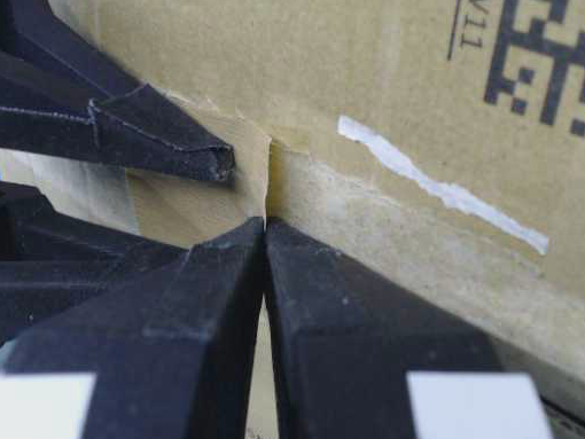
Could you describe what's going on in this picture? Black gripper fingers are pressed close to a brown cardboard surface, and they seem to be pinching the edge of a piece of tan tape or paper. The cardboard looks scuffed and torn in places, with a ragged white strip on it. Part of a dark square-patterned code is printed in the upper right corner.
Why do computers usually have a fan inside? A fan moves air over the hot parts so that the processor and other components don't overheat.
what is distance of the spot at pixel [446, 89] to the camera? Measured from the camera, the spot at pixel [446, 89] is 12.0 centimeters away.
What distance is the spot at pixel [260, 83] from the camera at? The distance from the camera to the spot at pixel [260, 83] is 15.2 centimeters.
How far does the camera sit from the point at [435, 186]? The point at [435, 186] sits 12.9 centimeters from the camera.
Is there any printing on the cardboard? Yes, there is.
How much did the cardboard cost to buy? I can't tell what the cardboard cost from a photo.
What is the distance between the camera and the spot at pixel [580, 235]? Along the camera's viewing axis, the spot at pixel [580, 235] is 11.3 centimeters out.
